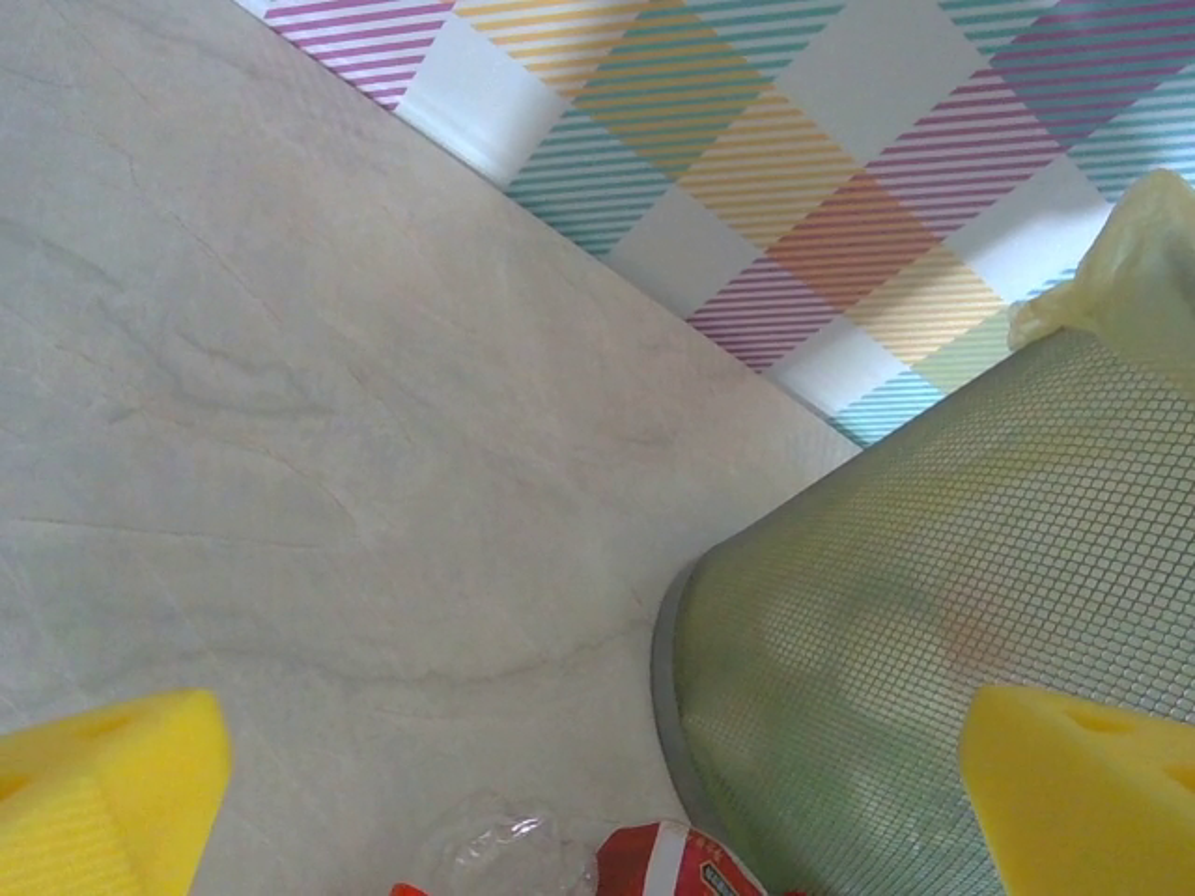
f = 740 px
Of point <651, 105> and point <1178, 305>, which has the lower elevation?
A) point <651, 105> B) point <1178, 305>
A

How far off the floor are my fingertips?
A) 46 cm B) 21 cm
B

